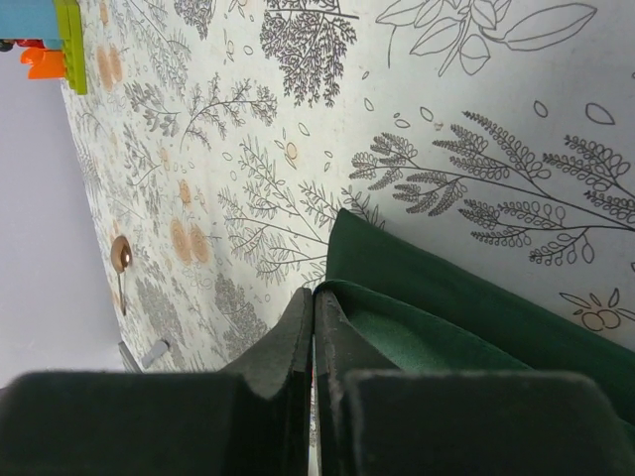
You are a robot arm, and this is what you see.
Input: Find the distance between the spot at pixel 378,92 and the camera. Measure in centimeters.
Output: The range from the camera to the spot at pixel 378,92 is 14.3 cm.
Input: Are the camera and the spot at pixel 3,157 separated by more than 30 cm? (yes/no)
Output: Yes.
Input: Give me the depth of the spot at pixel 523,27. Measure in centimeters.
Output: In this image, the depth of the spot at pixel 523,27 is roughly 10.2 cm.
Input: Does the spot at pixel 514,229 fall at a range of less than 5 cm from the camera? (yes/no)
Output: No.
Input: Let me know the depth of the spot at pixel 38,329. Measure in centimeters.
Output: The range from the camera to the spot at pixel 38,329 is 70.5 cm.
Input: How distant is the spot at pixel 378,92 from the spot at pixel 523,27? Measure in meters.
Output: distance from the spot at pixel 523,27 to the spot at pixel 378,92 is roughly 0.050 m
